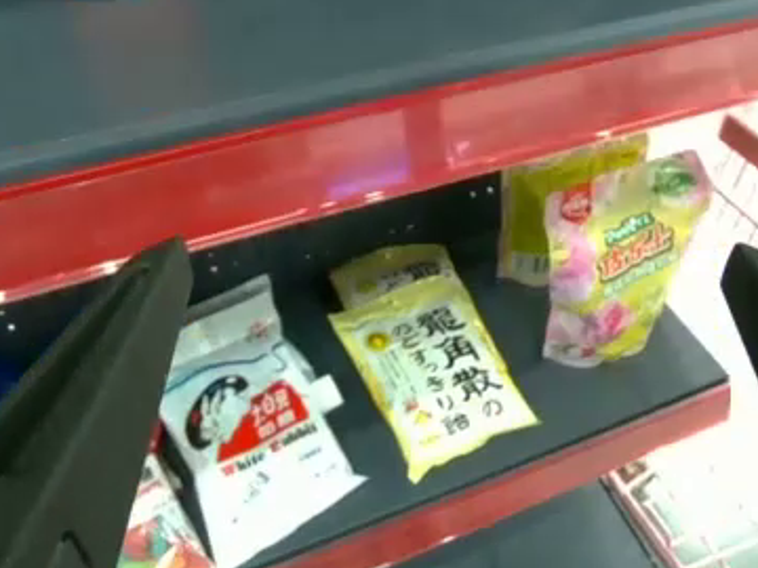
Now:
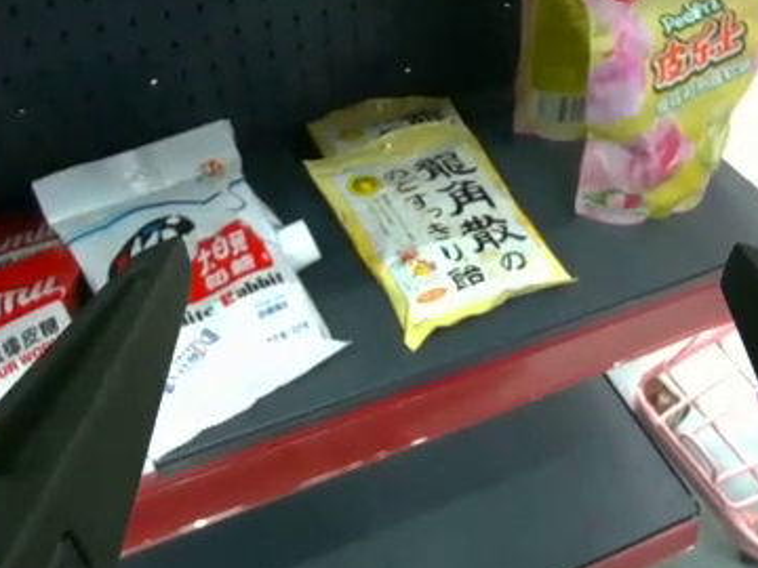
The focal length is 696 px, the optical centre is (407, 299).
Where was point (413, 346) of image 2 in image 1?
[415, 480]
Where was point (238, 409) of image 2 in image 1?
[285, 533]
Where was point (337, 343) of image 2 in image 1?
[359, 478]
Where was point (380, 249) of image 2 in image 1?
[389, 398]
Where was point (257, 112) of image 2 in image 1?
[290, 263]
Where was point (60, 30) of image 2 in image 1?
hidden
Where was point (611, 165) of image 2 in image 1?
[570, 328]
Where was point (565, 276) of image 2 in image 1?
[533, 420]
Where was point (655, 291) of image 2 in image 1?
[603, 429]
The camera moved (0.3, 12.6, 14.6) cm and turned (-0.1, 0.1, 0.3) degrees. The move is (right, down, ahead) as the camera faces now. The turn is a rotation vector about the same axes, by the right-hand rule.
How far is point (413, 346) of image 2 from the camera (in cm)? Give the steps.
In image 1: (415, 480)
Lens distortion: small
Corrected for the turn = (415, 480) rotated by (0.1, -0.1, -0.3) degrees = (415, 479)
Parallax in y = 479 - 346 = 133 px
Pixels from centre = 479 - 299 = 180 px
Depth = (focal length * move down - pixels from centre * move ahead) / parallax = (696 * 12.6 - 180 * 14.6) / 133 = (8769.6 - 2628) / 133 = 6141.6 / 133 = 46.2 cm
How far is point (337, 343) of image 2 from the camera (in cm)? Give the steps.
In image 1: (359, 478)
Lens distortion: small
Corrected for the turn = (359, 478) rotated by (0.1, -0.1, -0.3) degrees = (359, 477)
Parallax in y = 477 - 343 = 134 px
Pixels from centre = 477 - 299 = 178 px
Depth = (focal length * move down - pixels from centre * move ahead) / parallax = (696 * 12.6 - 178 * 14.6) / 134 = (8769.6 - 2598.8) / 134 = 6170.8 / 134 = 46.1 cm
